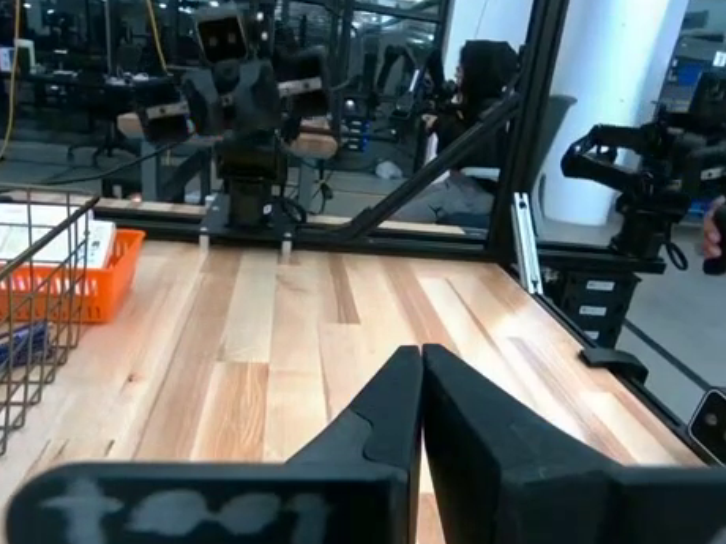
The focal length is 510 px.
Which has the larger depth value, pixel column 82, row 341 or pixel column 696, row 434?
Pixel column 82, row 341 is farther.

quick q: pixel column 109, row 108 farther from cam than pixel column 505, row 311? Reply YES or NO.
YES

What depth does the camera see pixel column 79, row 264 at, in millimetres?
About 437 mm from the camera.

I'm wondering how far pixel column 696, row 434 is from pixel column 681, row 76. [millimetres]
Looks like 4610 mm.

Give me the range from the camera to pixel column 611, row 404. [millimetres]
I'd say 424 mm.

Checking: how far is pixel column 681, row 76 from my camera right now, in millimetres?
Roughly 3995 mm.

